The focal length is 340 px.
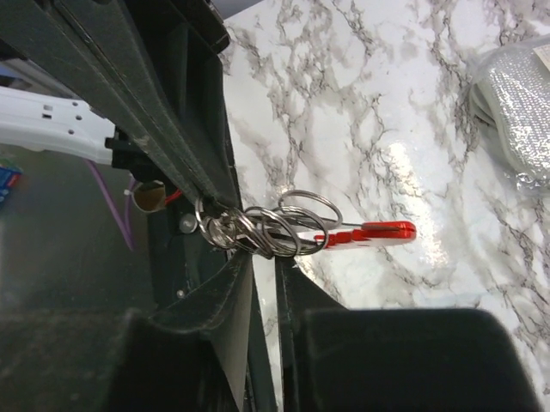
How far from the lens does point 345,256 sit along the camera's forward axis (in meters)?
0.411

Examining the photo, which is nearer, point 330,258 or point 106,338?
point 106,338

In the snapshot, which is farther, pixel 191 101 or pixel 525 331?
pixel 525 331

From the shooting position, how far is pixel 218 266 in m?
0.470

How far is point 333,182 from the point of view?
1.439 feet

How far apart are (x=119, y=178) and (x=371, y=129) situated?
0.420m

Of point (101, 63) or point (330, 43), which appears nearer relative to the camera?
point (101, 63)

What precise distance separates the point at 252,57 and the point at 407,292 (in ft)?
1.363

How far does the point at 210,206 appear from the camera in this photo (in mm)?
130

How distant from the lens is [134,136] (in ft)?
0.379

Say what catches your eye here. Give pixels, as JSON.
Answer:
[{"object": "red strip", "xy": [369, 232]}]

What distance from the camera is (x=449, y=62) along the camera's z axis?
0.420 metres

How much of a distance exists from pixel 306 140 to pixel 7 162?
1.972ft

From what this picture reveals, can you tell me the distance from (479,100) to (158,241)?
459 millimetres

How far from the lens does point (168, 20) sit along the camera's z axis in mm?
135

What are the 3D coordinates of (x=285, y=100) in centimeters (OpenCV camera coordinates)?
(1.2, -15.7, 49.3)

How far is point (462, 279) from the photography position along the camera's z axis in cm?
36.0

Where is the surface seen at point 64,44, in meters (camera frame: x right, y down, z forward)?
(-0.068, -0.052, 0.106)
